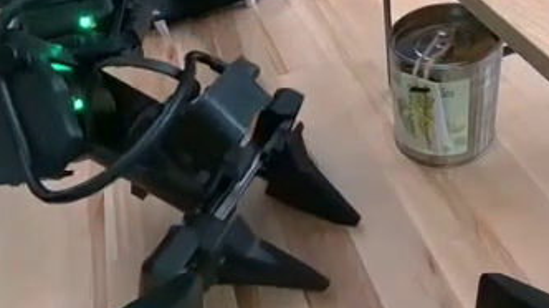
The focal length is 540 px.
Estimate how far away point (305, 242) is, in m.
0.384
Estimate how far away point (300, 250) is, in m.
0.381
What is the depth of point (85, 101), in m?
0.299
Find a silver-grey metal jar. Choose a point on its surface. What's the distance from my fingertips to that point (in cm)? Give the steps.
Where the fingertips would meet: at (350, 293), depth ~ 10.9 cm
Silver-grey metal jar: at (445, 50), depth ~ 35.2 cm
Ahead = object depth - fingertip depth = 35.2 - 10.9 = 24.3 cm
Right of the fingertips ~ 8.6 cm
Down from the fingertips ~ -11.8 cm
Total distance = sqrt(ahead**2 + right**2 + down**2) = sqrt(24.3**2 + 8.6**2 + (-11.8)**2) = 28.3 cm
